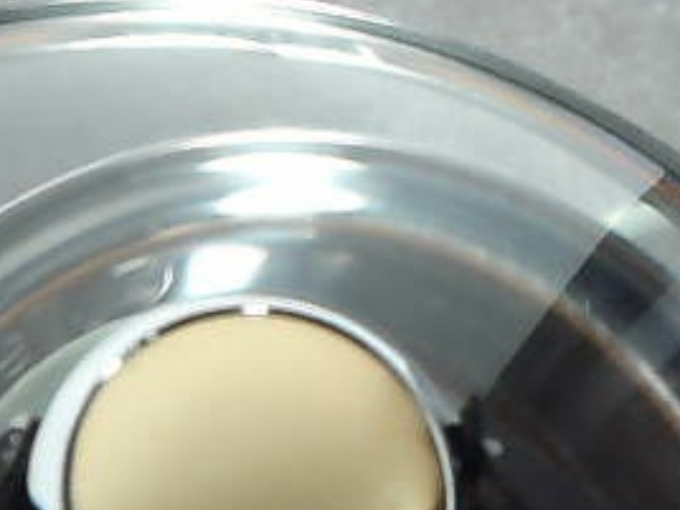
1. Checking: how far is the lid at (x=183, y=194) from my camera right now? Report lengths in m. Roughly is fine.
Approximately 0.19 m
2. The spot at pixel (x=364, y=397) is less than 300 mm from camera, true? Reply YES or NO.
YES
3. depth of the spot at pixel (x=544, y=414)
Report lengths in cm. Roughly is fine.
Approximately 19 cm
